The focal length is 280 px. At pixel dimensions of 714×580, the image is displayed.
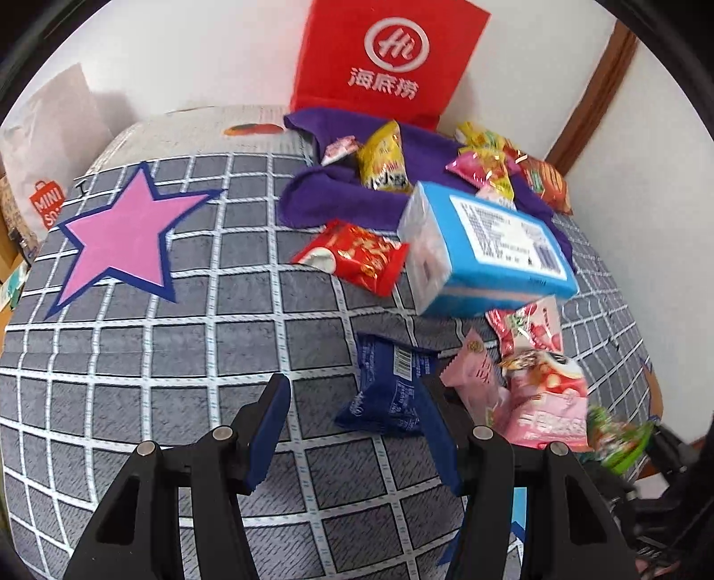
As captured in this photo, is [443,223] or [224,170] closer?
[443,223]

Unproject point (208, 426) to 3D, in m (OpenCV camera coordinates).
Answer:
(-0.075, 0.061, 0.120)

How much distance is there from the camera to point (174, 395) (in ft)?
0.402

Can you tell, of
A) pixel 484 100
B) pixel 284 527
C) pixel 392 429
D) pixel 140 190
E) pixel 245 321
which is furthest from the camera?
pixel 484 100

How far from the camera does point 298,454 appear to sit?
0.410ft

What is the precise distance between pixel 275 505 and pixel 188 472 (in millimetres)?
69

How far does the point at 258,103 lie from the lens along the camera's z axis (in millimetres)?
348

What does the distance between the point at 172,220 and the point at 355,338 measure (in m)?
0.178

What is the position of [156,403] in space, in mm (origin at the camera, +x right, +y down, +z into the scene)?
(-108, 51, 117)

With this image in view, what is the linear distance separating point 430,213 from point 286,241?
106mm

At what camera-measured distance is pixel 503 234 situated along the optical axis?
179 millimetres

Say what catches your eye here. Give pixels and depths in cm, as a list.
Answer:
- blue box [491, 250]: 16.4 cm
- dark blue snack packet [388, 388]: 13.7 cm
- red snack packet [357, 259]: 17.8 cm
- grey checked cover [179, 348]: 13.7 cm

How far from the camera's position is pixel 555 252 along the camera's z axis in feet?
0.646

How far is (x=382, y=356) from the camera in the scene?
0.151m

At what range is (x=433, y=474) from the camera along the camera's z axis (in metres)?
0.131

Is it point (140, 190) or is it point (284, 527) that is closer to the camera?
point (284, 527)

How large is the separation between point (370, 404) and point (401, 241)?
0.138m

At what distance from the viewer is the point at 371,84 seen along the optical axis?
0.275 metres
